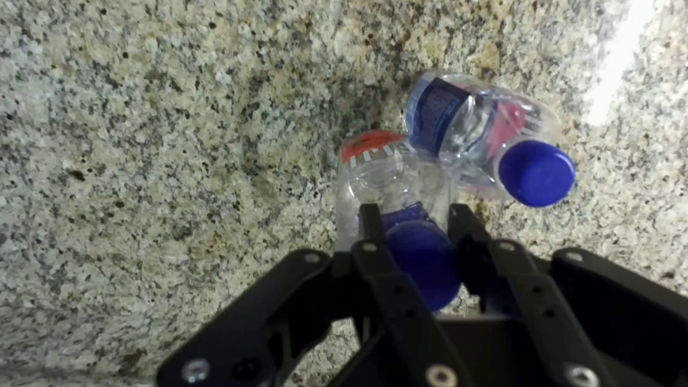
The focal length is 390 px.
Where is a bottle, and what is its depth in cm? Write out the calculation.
Pixel: (488, 130)
Endpoints: (472, 192), (508, 90)
Span in pixels = sqrt((508 - 472)^2 + (192 - 90)^2) = 108 px
Real span ≈ 6.3 cm
Distance = focal length * real span / span in pixels = 390 * 6.3 / 108 = 22.8 cm
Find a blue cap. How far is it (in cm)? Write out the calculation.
Pixel: (536, 167)
Endpoints: (504, 153), (567, 193)
Span in pixels = sqrt((567 - 504)^2 + (193 - 153)^2) = 75 px
Real span ≈ 3.5 cm
Distance = focal length * real span / span in pixels = 390 * 3.5 / 75 = 18.2 cm
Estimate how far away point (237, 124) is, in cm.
34.5
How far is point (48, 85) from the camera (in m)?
0.323
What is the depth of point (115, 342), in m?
0.386
